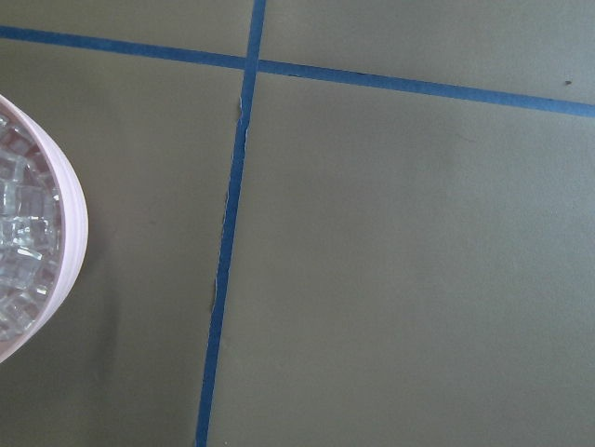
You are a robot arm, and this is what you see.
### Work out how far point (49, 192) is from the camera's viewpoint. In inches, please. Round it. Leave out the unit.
12

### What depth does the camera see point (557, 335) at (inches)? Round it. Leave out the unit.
14

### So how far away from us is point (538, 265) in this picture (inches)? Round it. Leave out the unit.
14

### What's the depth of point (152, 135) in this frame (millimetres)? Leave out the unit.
353

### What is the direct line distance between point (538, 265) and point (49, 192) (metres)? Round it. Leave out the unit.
0.38

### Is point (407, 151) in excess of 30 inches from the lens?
No.

